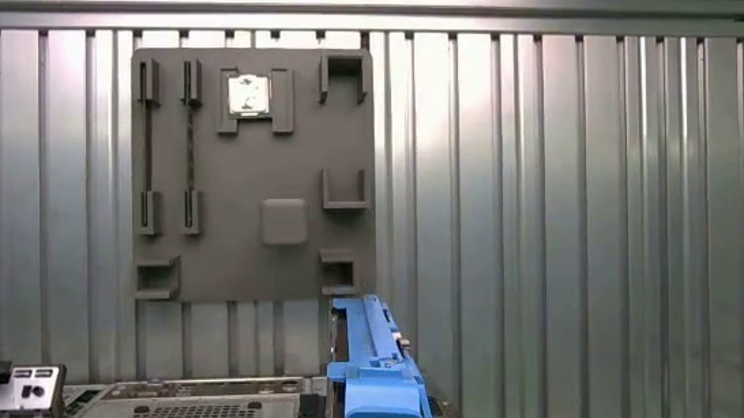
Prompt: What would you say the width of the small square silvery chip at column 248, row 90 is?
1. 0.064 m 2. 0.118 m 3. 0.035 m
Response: 3

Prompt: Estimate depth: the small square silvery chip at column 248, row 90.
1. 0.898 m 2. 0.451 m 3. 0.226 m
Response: 2

